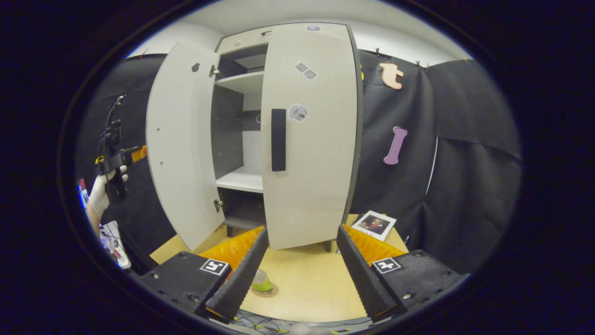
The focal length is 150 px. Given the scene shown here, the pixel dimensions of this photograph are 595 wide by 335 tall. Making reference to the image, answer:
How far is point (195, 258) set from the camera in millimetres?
63

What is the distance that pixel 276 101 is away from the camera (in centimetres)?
31.1

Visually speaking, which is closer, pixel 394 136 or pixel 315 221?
pixel 315 221

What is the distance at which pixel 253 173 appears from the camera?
0.657 m

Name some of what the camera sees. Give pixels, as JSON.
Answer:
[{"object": "small green-labelled plastic bottle", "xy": [261, 282]}, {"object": "pale wooden desk", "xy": [306, 288]}]

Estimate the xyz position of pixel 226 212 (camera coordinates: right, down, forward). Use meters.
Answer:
(-0.334, 0.218, 0.604)

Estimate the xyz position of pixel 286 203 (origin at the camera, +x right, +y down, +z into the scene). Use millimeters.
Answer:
(-35, 102, 407)

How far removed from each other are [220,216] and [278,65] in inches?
25.74

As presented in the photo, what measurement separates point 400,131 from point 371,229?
0.750m

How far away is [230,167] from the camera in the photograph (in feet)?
2.079

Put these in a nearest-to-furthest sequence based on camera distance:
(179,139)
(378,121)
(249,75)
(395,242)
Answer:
1. (179,139)
2. (249,75)
3. (395,242)
4. (378,121)

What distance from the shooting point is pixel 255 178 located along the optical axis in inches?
23.57

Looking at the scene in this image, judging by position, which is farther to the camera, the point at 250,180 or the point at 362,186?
the point at 362,186

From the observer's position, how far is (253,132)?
71.4 cm

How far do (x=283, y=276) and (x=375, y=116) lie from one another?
1.109 meters

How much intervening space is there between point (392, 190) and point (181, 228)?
1.237 m

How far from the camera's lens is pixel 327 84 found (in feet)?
1.064

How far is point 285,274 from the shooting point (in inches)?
17.49
